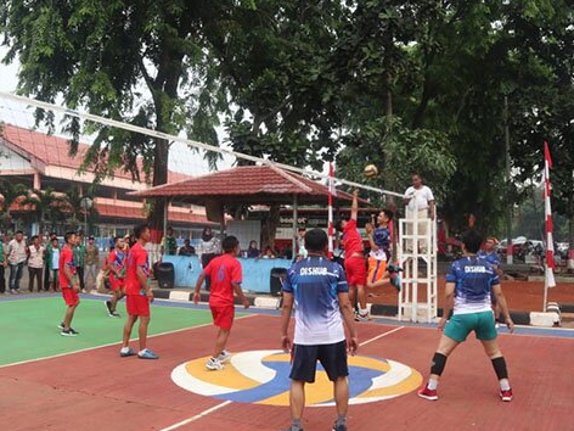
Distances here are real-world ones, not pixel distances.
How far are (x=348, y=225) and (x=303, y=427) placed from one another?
6.04m

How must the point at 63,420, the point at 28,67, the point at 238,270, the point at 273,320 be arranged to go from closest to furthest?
1. the point at 63,420
2. the point at 238,270
3. the point at 273,320
4. the point at 28,67

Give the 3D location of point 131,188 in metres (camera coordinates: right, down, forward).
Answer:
(-13.74, -2.42, 51.74)

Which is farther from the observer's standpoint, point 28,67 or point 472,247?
point 28,67

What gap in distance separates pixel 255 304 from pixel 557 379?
360 inches

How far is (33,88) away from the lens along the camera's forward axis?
21916 mm

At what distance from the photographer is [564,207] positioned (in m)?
28.0

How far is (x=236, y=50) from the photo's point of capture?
78.9ft

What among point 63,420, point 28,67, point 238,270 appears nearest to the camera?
point 63,420

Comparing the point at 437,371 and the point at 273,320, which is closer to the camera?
the point at 437,371

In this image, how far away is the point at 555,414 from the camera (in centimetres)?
596

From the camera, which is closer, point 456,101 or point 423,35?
point 423,35

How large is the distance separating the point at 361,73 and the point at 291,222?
699 cm

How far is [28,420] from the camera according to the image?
566cm

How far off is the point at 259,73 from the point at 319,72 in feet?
12.6

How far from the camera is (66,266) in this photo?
10.3 meters

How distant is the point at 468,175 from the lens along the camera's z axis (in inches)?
1152

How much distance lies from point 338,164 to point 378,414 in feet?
57.7

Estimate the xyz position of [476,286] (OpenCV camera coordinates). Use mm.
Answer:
(2111, 794, 6505)

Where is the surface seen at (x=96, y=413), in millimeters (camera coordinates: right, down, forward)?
(-1930, 2005, 5902)

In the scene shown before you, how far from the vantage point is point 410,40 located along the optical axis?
21.5m

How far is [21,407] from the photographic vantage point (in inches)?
240

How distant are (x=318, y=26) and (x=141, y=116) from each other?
8888 mm
